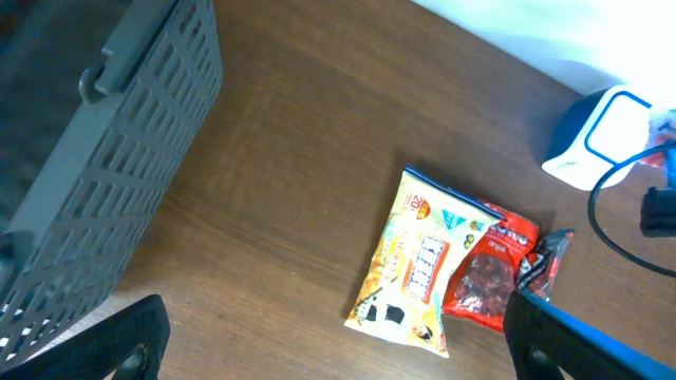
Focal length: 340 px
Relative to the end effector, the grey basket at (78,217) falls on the left.
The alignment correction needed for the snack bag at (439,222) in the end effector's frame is 12.6 cm right and 15.4 cm down.
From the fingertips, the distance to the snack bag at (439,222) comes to 36.1 cm.
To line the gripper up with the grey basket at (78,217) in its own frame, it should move 18.0 cm left and 4.8 cm down.
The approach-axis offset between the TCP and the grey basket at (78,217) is 13.1 cm.
